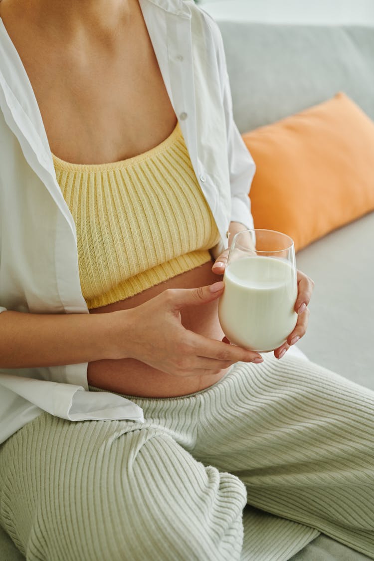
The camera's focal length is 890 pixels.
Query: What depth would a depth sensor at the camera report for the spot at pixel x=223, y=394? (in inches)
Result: 40.7
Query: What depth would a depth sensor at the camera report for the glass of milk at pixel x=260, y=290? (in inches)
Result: 34.1
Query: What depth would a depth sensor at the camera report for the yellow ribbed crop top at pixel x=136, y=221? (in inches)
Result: 39.3
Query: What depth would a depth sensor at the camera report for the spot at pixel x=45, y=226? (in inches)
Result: 37.6
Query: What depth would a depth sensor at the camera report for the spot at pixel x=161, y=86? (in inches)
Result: 42.6
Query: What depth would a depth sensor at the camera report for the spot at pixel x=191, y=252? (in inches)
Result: 41.7
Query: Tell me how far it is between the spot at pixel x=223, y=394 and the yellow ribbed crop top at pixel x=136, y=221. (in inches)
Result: 8.9
